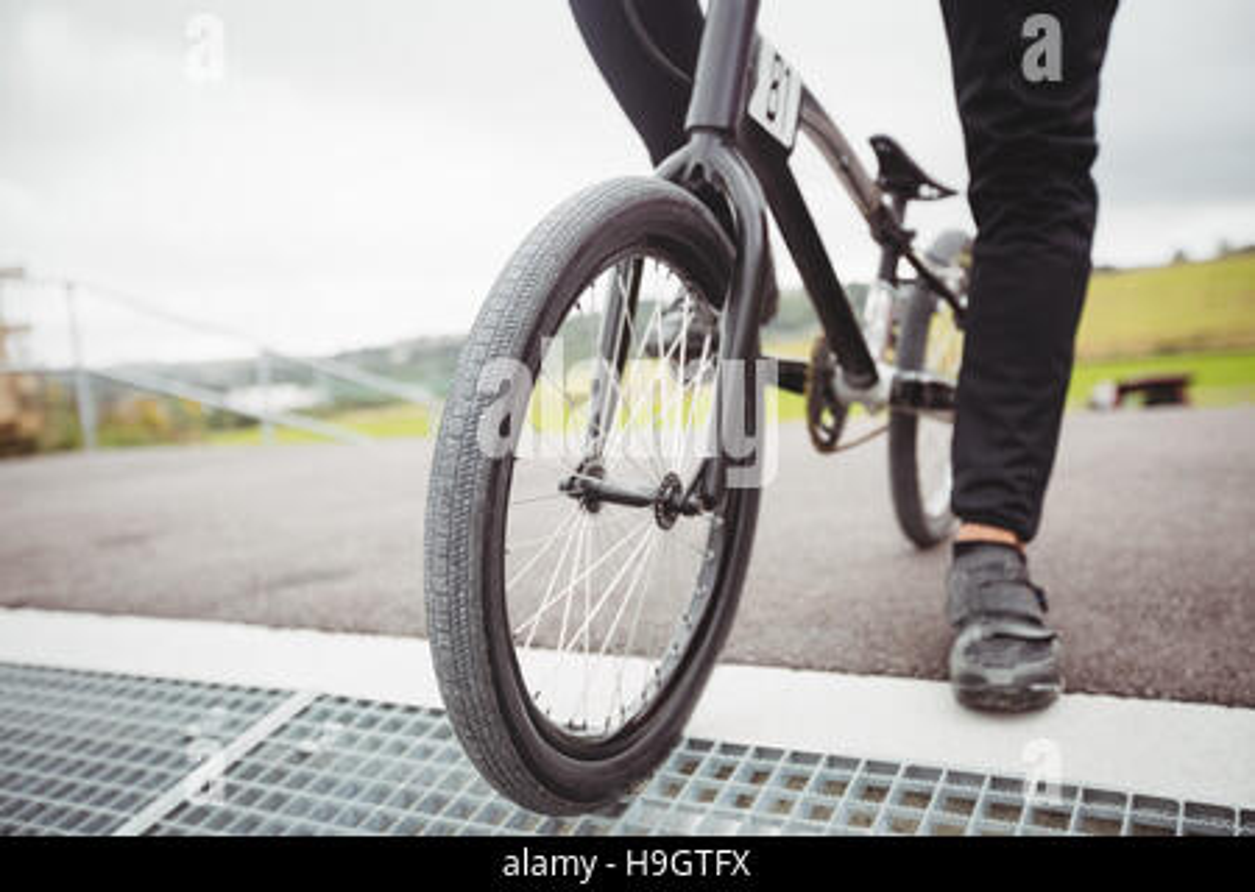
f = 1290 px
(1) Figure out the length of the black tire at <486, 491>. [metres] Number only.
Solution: 0.47
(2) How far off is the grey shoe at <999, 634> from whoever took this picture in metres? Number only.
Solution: 1.27
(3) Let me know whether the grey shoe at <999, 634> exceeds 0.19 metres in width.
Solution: Nope
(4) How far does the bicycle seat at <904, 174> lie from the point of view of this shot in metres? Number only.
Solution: 1.73
